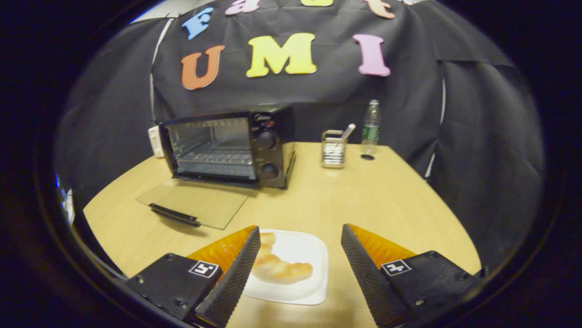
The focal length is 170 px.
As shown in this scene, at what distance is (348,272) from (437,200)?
0.998 ft

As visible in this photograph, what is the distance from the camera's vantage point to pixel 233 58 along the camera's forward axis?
0.67 meters

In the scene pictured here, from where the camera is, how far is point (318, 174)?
17.26 inches

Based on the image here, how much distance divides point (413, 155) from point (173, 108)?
59.68 inches

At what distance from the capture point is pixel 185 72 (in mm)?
719

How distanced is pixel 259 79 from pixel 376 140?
642 millimetres

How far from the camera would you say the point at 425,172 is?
0.73 meters

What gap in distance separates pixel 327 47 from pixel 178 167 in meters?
0.87

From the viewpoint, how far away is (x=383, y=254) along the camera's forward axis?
3.24 inches

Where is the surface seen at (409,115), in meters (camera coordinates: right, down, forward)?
(0.610, -0.285, 0.652)

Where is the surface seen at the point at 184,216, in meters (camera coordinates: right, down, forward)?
(-0.192, 0.104, 0.234)

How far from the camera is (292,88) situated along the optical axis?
0.73m

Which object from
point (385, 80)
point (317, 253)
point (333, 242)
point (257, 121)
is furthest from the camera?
point (385, 80)

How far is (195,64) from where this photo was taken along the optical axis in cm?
69.5

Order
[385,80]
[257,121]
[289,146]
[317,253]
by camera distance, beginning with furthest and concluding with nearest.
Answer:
[385,80] > [289,146] > [257,121] > [317,253]

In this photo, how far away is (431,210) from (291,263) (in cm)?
31.8

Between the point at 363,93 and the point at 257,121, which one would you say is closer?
the point at 257,121

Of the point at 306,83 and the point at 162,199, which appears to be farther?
the point at 306,83

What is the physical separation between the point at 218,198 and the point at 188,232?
0.12m

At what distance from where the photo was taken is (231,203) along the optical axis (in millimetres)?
327

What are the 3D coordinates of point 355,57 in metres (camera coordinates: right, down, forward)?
(0.314, -0.606, 0.603)

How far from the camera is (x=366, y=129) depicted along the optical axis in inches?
21.44

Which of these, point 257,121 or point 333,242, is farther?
point 257,121
